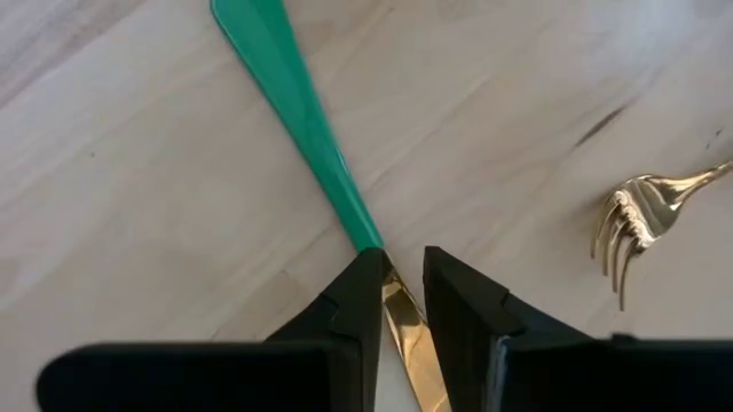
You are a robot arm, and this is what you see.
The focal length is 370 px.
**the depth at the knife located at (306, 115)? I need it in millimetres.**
About 125 mm.

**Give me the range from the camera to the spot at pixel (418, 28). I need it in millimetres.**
About 135 mm.

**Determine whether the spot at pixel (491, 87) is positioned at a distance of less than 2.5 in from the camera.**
Nope.

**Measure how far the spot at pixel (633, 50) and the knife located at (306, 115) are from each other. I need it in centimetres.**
About 13.3 cm.

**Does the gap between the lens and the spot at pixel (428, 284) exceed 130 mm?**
Nope.

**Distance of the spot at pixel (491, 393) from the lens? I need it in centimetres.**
About 6.1 cm.

